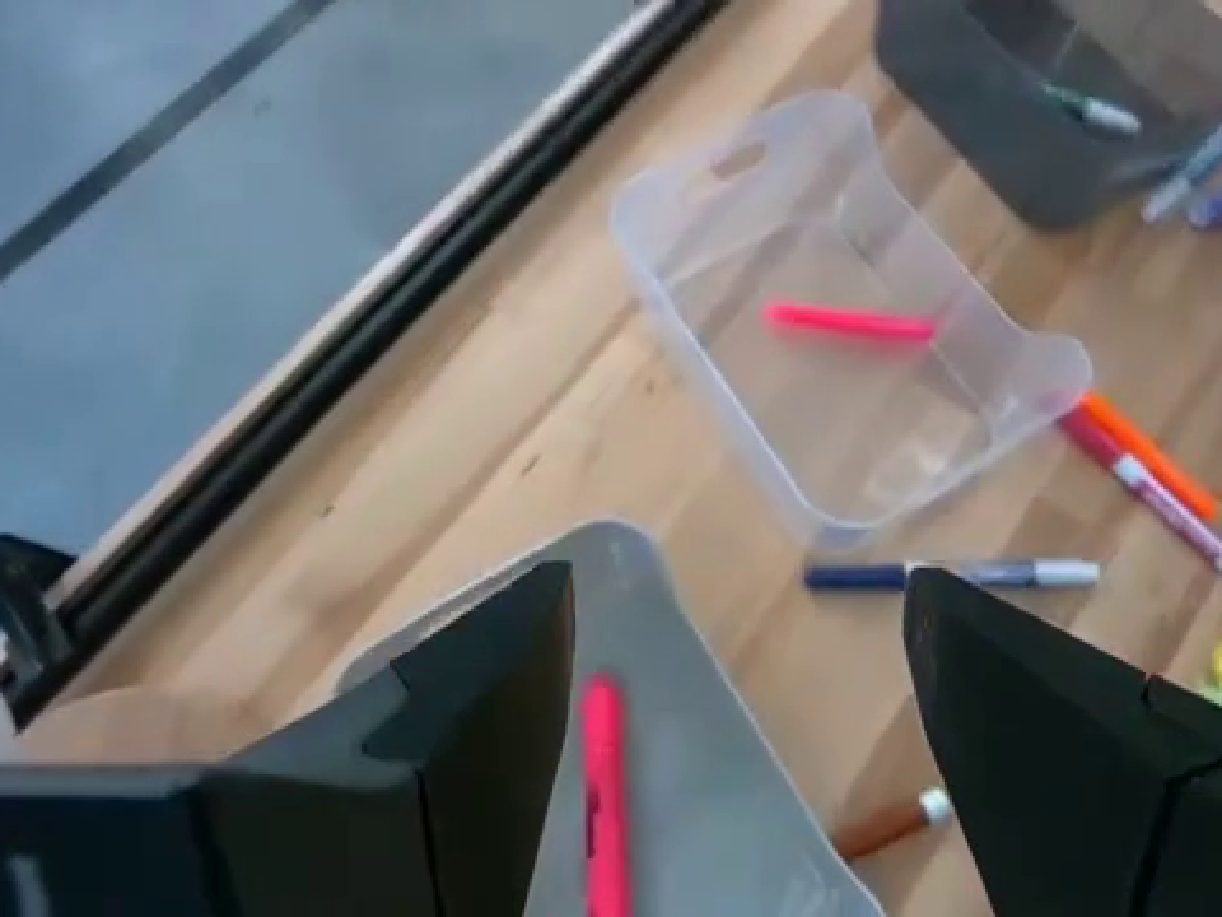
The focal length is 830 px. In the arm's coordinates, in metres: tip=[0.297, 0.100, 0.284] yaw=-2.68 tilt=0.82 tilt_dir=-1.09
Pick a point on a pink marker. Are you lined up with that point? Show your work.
Pink marker: pixel (602, 790)
Going straight down, the gripper lands at: (716, 802)
Offset right in the image ~ -0.048 m
Offset up in the image ~ 0.003 m
Image right, in the arm's axes = (cos(yaw), sin(yaw)) = (cos(-2.68), sin(-2.68)) = (-0.895, -0.445)
Image up, in the arm's axes = (-sin(yaw), cos(yaw)) = (0.445, -0.895)
Move = offset right * image right + offset up * image up = -0.048 * (-0.895, -0.445) + 0.003 * (0.445, -0.895) = (0.044, 0.019) m
New position = tip + move = (0.297, 0.100) + (0.044, 0.019) = (0.341, 0.119) m
Distance to move = sqrt(0.044**2 + 0.019**2) = 0.048 m
Lined up (within 0.02 m)? 0.048 >= 0.02, so no
